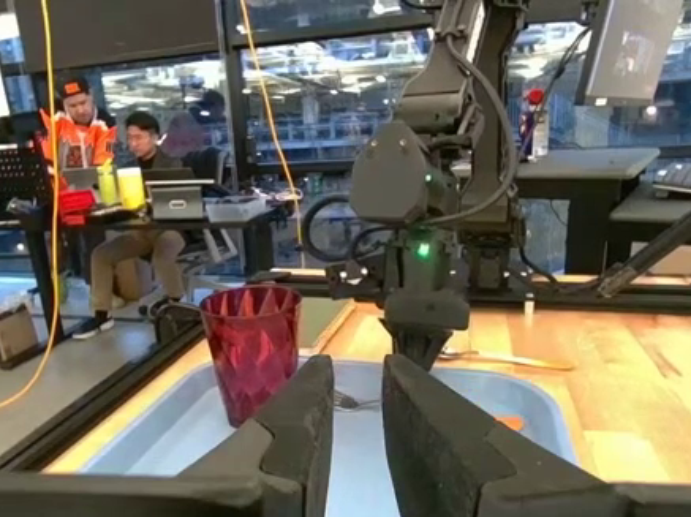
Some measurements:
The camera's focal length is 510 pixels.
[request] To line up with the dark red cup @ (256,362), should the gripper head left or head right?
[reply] left
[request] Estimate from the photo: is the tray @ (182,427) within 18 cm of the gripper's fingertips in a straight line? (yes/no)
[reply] no
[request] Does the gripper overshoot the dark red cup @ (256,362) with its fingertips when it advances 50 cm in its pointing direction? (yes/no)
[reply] yes
